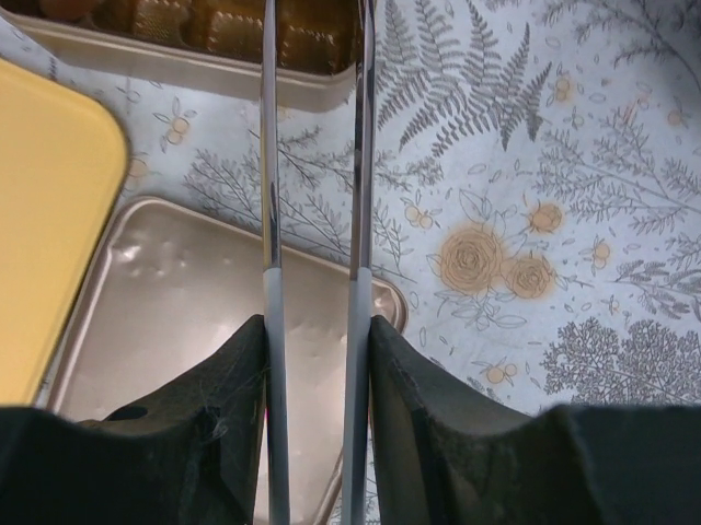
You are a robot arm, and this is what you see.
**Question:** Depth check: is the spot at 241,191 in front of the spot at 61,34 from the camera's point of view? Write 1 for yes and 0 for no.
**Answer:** 0

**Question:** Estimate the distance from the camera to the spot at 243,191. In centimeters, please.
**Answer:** 28.4 cm

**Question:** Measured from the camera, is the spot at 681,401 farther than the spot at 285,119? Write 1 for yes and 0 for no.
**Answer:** 1

